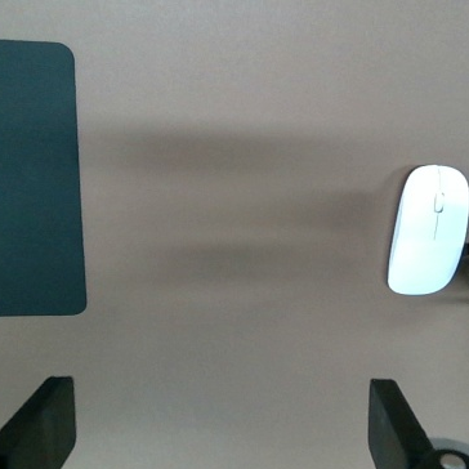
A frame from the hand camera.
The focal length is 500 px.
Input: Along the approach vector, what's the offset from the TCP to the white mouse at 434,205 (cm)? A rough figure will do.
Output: 23 centimetres more.
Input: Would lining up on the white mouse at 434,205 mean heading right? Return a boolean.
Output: true
